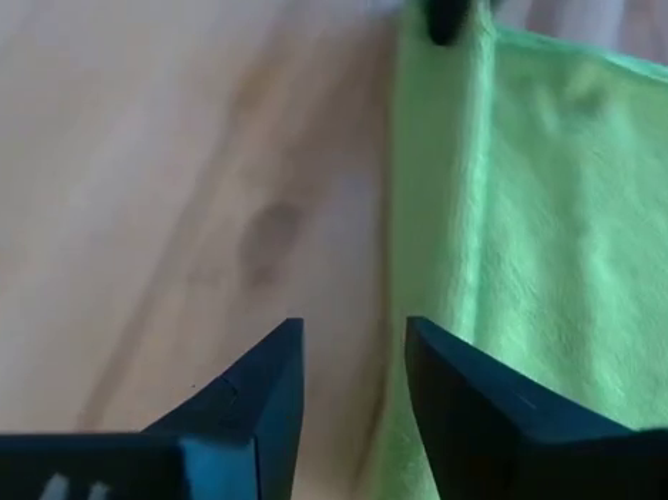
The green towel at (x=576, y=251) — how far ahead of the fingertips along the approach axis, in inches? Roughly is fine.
About 3 in.
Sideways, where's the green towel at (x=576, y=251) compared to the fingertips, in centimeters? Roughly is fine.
Right 9 cm.
